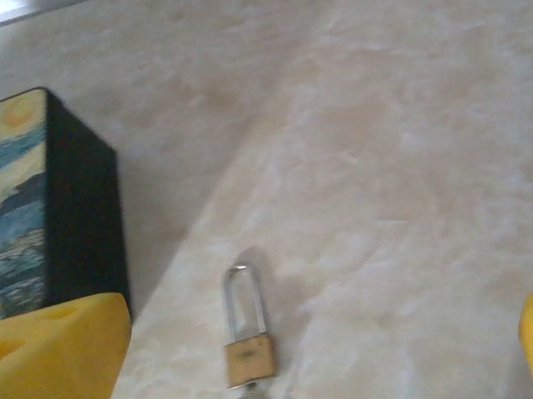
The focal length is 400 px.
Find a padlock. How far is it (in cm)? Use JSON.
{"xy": [249, 356], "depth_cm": 24.7}
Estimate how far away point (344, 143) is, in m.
0.327
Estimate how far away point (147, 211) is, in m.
0.324
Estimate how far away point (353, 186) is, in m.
0.307
